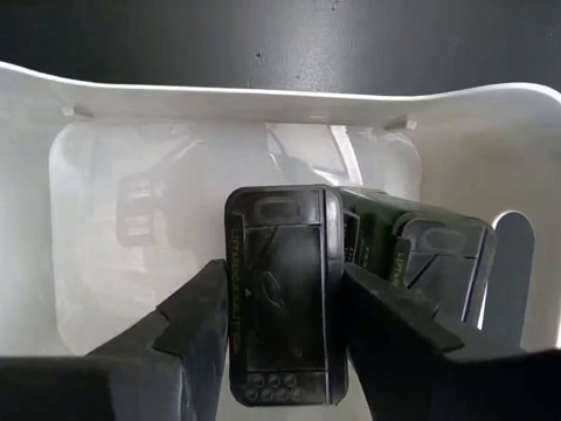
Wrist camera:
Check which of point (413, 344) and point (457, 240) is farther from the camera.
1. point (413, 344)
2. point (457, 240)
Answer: 2. point (457, 240)
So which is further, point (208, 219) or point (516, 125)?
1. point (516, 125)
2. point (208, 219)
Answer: 2. point (208, 219)
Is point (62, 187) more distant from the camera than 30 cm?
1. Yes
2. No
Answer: 2. No
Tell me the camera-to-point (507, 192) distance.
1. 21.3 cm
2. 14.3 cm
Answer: 2. 14.3 cm
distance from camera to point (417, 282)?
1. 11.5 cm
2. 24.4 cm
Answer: 1. 11.5 cm
